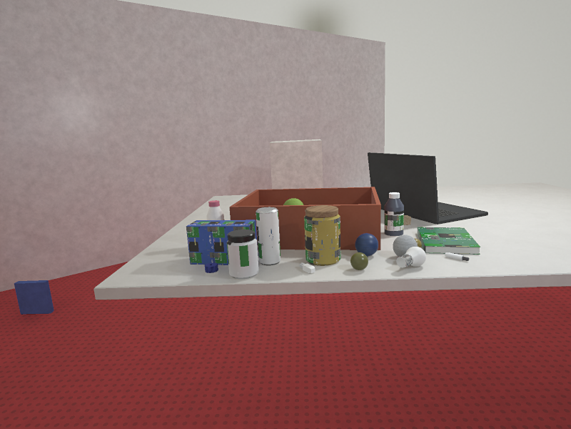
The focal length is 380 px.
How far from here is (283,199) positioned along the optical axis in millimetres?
1304

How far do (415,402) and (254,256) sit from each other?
1.36m

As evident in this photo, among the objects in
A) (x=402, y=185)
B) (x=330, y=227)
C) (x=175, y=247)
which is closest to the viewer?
(x=330, y=227)

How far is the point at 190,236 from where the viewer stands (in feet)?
3.07

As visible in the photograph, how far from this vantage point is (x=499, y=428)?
5.175ft

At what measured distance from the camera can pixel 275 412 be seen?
1728 mm

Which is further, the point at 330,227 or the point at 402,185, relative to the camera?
the point at 402,185

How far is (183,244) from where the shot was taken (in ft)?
3.72

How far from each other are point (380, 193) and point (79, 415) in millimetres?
1692

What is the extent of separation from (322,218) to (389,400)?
1.30m

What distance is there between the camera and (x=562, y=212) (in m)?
1.28

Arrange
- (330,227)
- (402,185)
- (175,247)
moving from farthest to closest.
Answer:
(402,185)
(175,247)
(330,227)

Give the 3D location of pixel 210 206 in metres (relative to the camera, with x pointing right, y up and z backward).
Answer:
(-0.207, 0.021, -1.062)

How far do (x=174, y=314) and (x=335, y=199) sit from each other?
1.90m

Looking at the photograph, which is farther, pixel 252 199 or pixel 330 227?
pixel 252 199

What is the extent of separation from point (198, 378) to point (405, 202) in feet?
4.67

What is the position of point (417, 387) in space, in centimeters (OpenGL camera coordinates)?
(64.0, -83.7, -184.5)

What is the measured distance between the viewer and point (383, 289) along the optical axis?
2.655 feet

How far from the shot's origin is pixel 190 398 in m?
1.85

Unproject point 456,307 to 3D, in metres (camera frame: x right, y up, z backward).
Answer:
(1.173, -0.639, -2.620)

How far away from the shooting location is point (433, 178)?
1.18m

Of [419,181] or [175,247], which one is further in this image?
[419,181]

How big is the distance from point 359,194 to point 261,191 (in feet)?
1.08
